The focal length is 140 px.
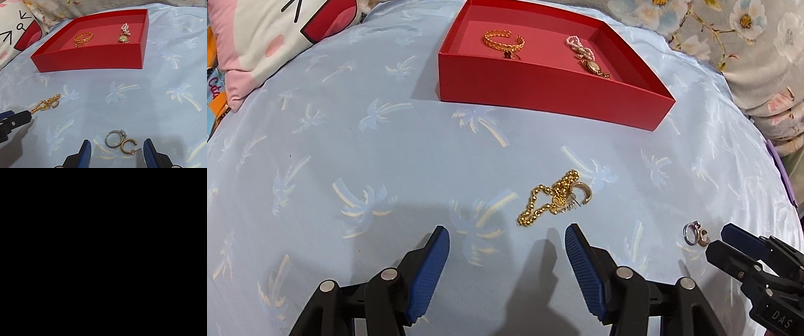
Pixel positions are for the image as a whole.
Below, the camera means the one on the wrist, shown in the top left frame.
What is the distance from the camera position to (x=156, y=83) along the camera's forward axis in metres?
0.191

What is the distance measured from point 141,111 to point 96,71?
11.9 centimetres

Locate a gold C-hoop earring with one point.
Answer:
[127,146]

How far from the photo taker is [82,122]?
6.76 inches

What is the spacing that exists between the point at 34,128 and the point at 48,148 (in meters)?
0.050

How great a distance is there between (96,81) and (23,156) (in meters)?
0.164

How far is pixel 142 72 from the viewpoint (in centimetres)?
21.7

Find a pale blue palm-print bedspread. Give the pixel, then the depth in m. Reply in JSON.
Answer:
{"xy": [194, 97], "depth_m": 0.155}

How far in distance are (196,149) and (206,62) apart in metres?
0.170

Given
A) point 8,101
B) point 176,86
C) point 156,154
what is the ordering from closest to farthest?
point 156,154, point 176,86, point 8,101

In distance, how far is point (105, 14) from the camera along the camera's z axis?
0.403 metres

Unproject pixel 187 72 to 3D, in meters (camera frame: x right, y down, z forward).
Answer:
(0.134, -0.024, 0.193)

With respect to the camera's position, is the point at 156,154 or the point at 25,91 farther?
the point at 25,91

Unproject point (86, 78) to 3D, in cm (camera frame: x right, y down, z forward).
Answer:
(-3.1, -1.1, 24.2)

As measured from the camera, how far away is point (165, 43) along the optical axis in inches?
10.77

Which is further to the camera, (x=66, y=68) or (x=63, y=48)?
(x=63, y=48)

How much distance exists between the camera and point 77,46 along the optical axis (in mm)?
364

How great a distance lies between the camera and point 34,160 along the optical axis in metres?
0.144

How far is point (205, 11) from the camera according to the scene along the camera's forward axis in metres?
0.336
